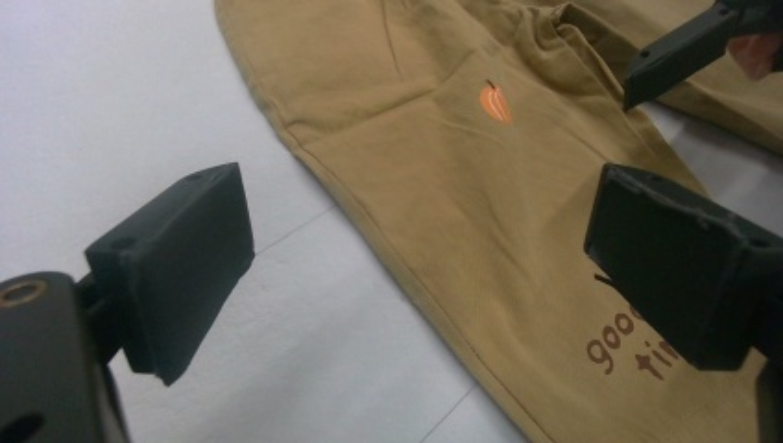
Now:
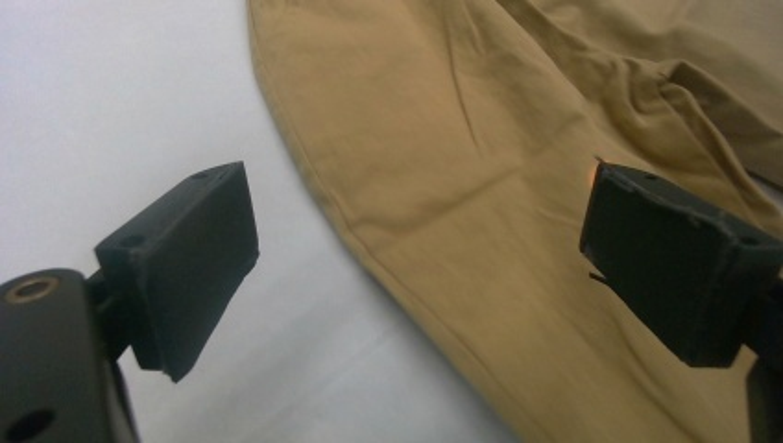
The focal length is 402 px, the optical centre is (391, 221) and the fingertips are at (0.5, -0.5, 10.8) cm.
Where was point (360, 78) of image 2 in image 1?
[303, 21]
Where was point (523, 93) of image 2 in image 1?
[437, 34]
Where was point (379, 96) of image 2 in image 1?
[318, 34]
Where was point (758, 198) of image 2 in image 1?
[633, 109]
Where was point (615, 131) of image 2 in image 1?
[525, 67]
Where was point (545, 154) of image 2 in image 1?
[451, 79]
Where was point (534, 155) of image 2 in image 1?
[443, 81]
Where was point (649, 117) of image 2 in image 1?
[549, 51]
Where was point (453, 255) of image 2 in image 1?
[372, 148]
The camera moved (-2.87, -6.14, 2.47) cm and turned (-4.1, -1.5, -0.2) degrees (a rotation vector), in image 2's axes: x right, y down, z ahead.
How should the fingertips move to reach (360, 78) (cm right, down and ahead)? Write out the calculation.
Same point in image 1: (303, 21)
Lens distortion: small
Without the rotation = (303, 21) rotated by (4.1, 1.5, 0.2) degrees = (311, -15)
Disparity in y = -15 - 78 = -93 px
Pixels from centre = -15 - 221 = -236 px
Depth = (focal length * move down - pixels from centre * move ahead) / disparity = (402 * (-6.14) - (-236) * 2.47) / (-93) = (-2468.28 - (-582.92)) / (-93) = -1885.36 / (-93) = 20.3 cm
Right of the camera = (x - centre x) * depth / focal length = (360 - 391) * 20.3 / 402 = -1.6 cm
Down from the camera = (y - centre y) * depth / focal length = (78 - 221) * 20.3 / 402 = -7.2 cm
From the fingertips = (right, down, depth) - fingertips = (-1.6, -7.2, 20.3) - (0.5, -0.5, 10.8) = (-2.1, -6.7, 9.5) cm
Would the fingertips close on that exact spot? no
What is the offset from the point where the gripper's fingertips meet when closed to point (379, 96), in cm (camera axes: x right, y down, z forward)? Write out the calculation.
Same point in image 1: (318, 34)
Lens distortion: small
Without the rotation = (318, 34) rotated by (4.1, 1.5, 0.2) degrees = (327, -2)
Disparity in y = -2 - 96 = -98 px
Pixels from centre = -2 - 221 = -223 px
Depth = (focal length * move down - pixels from centre * move ahead) / disparity = (402 * (-6.14) - (-223) * 2.47) / (-98) = (-2468.28 - (-550.81)) / (-98) = -1917.47 / (-98) = 19.6 cm
Right of the camera = (x - centre x) * depth / focal length = (379 - 391) * 19.6 / 402 = -0.6 cm
Down from the camera = (y - centre y) * depth / focal length = (96 - 221) * 19.6 / 402 = -6.1 cm
From the fingertips = (right, down, depth) - fingertips = (-0.6, -6.1, 19.6) - (0.5, -0.5, 10.8) = (-1.1, -5.6, 8.8) cm
Would the fingertips close on that exact spot? no
